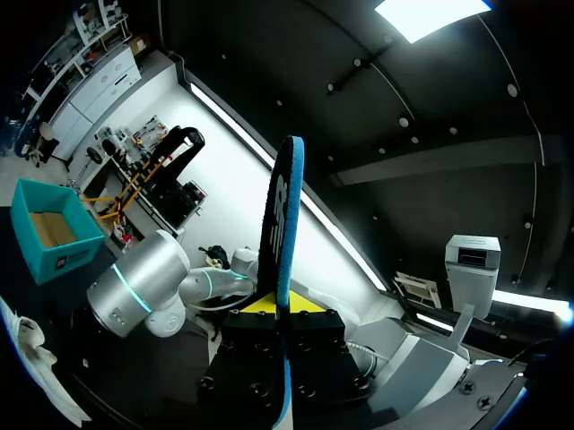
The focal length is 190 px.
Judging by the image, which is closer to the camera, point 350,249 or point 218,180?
point 218,180

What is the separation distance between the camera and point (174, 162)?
199.7 cm

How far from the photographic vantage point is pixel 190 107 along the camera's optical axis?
274.9 centimetres

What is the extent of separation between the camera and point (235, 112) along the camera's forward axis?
2677mm

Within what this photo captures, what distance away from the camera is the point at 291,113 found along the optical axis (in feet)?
9.70

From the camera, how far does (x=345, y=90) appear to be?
1860 millimetres

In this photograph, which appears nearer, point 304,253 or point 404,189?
point 404,189

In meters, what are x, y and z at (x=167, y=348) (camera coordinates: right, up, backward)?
(-0.443, -0.485, -0.481)

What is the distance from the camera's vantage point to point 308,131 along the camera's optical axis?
3.07 m

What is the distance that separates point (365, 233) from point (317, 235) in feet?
3.23

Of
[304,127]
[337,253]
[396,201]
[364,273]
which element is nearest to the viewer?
[396,201]

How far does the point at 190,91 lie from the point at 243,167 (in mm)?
1965

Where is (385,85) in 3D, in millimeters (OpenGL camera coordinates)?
(1065, 1435, -1438)

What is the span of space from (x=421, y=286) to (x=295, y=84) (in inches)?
153.20

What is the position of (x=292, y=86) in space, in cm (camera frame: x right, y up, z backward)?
(11.1, 203.2, -237.3)

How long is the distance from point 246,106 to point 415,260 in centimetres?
446.3

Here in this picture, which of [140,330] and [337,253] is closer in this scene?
[140,330]

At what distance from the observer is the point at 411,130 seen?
1.64 meters

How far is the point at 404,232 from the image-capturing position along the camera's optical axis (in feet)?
10.26

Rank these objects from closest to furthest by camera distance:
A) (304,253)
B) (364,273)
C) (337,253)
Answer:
(304,253)
(337,253)
(364,273)

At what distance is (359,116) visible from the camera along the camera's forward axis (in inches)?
81.79

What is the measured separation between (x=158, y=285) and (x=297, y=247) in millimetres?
3344

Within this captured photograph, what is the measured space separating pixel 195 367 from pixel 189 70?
3.96 meters
